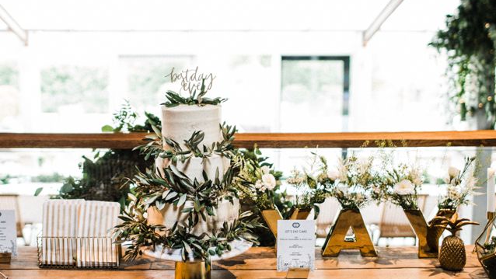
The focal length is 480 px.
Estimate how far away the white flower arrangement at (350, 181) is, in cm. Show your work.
Opposite edges: (353, 154), (353, 208)
True size ≈ 20.1 cm
Apparent size = 208 - 154 = 54 px
Distance = focal length × true size / apparent size = 480 × 20.1 / 54 = 178.7 cm
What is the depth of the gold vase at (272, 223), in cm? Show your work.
Opposite edges: (261, 211), (276, 237)
True size ≈ 11.4 cm
Apparent size = √((276 - 261)² + (237 - 211)²) = 30 px
Distance = focal length × true size / apparent size = 480 × 11.4 / 30 = 182.4 cm
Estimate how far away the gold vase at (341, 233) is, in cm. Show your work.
Opposite edges: (321, 253), (377, 253)
True size ≈ 20.9 cm
Apparent size = 377 - 321 = 56 px
Distance = focal length × true size / apparent size = 480 × 20.9 / 56 = 179.1 cm
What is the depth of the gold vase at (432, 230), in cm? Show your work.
Opposite edges: (403, 212), (455, 212)
True size ≈ 19.2 cm
Apparent size = 455 - 403 = 52 px
Distance = focal length × true size / apparent size = 480 × 19.2 / 52 = 177.2 cm
